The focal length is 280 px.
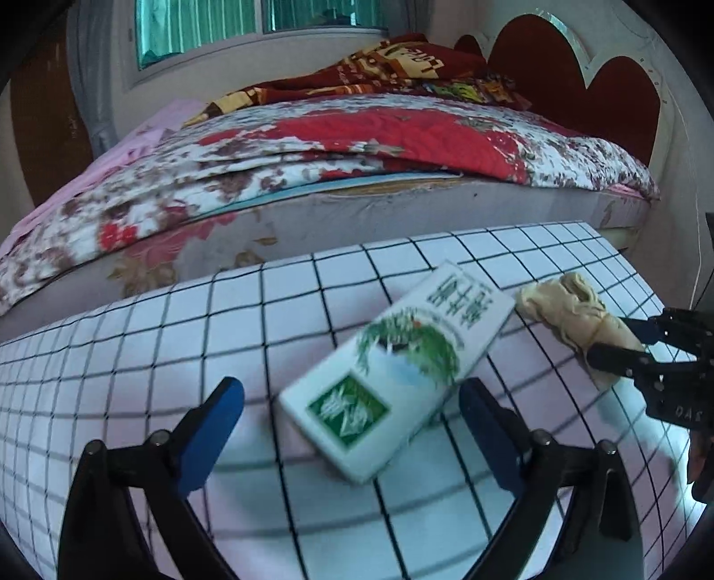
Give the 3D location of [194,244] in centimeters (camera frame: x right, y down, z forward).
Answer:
(-16.1, -6.3, 25.0)

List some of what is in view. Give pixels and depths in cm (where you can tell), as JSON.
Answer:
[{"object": "floral quilt", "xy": [357, 142], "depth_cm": 24.8}, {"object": "dark red patterned blanket", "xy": [401, 68]}, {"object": "red scalloped headboard", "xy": [580, 80]}, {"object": "bed", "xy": [312, 223], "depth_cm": 27.1}, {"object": "carton", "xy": [393, 370], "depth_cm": 11.7}, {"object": "bench", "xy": [134, 339], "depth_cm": 17.6}]

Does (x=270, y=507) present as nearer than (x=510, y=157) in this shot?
Yes

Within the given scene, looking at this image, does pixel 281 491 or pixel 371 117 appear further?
pixel 371 117

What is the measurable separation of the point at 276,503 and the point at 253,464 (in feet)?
0.08

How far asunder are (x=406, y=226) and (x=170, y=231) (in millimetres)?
257

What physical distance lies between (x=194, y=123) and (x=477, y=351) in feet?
3.41

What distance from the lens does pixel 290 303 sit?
0.20m

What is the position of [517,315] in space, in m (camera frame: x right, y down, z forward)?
(0.127, 0.009, 0.177)

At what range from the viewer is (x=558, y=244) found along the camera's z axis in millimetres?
238

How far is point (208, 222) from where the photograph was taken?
24.1cm

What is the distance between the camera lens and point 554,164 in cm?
28.7

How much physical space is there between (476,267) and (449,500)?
180 mm

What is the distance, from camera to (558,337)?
0.16 metres

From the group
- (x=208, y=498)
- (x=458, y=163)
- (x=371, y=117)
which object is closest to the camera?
(x=208, y=498)

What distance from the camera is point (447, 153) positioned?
0.866ft

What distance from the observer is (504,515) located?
0.298ft

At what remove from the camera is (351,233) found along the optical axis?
11.22 inches
